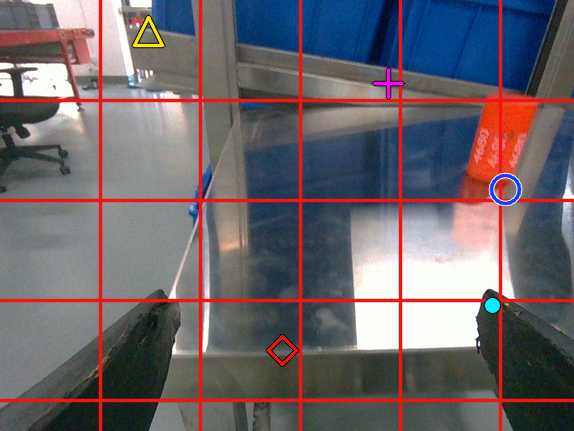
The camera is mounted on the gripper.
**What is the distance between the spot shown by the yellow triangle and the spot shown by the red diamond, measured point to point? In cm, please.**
65.5

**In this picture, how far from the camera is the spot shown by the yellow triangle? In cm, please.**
64.1

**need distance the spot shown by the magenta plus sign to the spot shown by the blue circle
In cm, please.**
42.0

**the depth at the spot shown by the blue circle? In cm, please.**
36.6

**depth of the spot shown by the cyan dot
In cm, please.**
9.2

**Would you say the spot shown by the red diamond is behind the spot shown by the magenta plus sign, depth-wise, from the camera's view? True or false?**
False

